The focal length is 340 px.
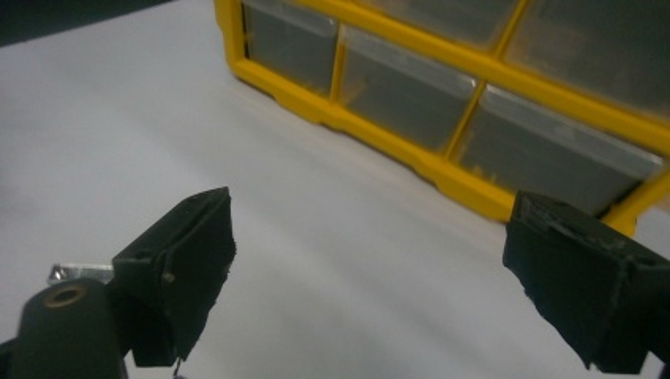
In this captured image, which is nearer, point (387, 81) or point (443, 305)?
point (443, 305)

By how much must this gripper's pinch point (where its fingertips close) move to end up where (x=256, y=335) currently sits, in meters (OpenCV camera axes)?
(-0.056, 0.083, 0.097)

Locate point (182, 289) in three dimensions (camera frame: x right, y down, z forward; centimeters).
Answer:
(-3.1, 2.0, 7.0)

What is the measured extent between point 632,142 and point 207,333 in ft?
0.929

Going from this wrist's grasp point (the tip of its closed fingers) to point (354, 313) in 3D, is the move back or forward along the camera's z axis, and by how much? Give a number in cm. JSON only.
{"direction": "forward", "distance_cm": 11.3}

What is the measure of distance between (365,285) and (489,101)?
15.3 cm

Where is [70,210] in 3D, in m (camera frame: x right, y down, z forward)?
(-0.195, 0.016, 0.252)

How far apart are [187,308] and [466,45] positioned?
9.37 inches

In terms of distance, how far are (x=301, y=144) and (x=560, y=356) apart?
0.257 m

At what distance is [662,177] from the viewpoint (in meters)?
0.203

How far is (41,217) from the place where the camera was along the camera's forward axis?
24.6 cm

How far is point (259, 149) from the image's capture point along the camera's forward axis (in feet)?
1.044

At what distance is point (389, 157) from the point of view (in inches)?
12.98

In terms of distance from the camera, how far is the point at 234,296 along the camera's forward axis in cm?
22.4

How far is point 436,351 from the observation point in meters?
0.215

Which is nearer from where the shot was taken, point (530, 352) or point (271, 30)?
point (530, 352)

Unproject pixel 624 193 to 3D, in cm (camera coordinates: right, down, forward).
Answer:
(19.3, 0.3, 22.6)

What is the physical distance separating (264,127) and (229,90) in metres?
0.072

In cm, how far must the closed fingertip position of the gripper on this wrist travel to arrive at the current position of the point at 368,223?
16.5

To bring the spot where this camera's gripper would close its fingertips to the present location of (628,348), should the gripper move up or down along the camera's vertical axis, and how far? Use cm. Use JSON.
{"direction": "down", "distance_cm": 2.4}

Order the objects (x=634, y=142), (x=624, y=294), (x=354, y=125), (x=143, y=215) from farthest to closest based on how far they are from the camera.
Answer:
1. (x=354, y=125)
2. (x=143, y=215)
3. (x=634, y=142)
4. (x=624, y=294)

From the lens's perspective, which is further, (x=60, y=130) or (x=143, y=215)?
(x=60, y=130)

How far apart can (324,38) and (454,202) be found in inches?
7.15

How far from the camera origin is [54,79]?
0.351 m

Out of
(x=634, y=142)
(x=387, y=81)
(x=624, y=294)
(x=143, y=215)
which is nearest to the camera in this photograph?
(x=624, y=294)

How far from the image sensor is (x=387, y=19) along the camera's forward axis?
254mm

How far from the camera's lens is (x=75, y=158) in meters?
0.285
